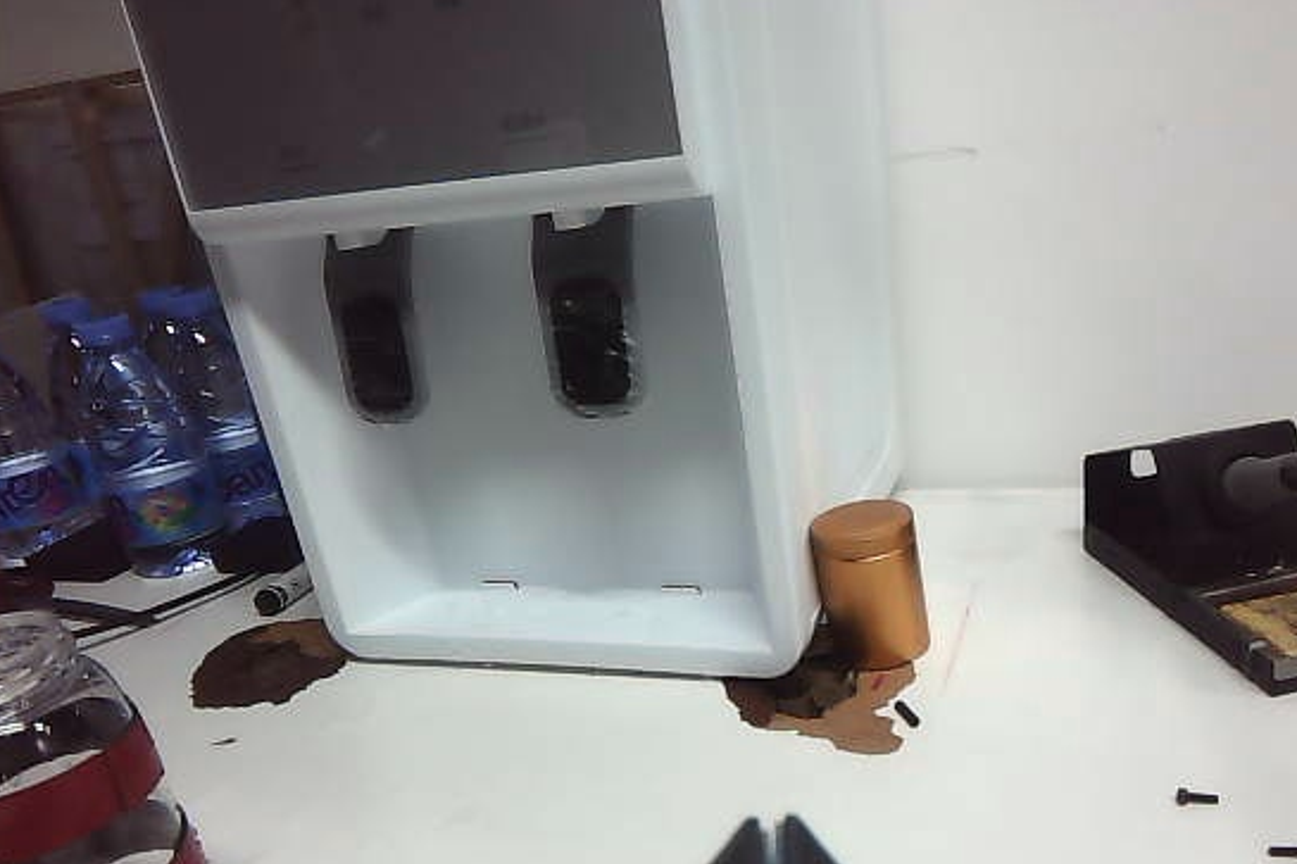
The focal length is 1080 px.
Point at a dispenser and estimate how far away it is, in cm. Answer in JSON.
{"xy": [786, 348], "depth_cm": 44.3}
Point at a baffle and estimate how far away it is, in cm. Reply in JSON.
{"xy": [372, 329], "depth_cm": 47.2}
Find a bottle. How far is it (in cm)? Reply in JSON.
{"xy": [84, 862], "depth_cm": 31.3}
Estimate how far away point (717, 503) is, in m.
0.494
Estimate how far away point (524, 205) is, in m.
0.405
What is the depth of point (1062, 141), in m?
0.575
